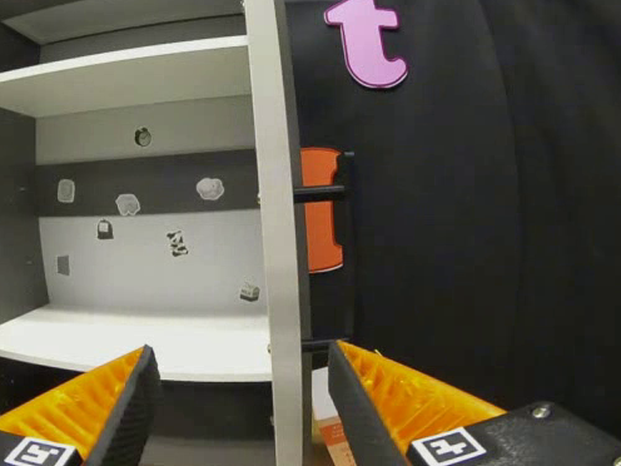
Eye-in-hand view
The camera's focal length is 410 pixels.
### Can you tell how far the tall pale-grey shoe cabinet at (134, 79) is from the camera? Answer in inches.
19.4

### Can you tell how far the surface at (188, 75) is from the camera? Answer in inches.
20.1

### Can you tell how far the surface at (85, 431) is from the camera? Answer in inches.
3.4

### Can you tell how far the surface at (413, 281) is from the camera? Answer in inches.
36.2

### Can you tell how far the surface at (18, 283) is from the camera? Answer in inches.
22.3

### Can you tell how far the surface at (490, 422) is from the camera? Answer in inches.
3.3

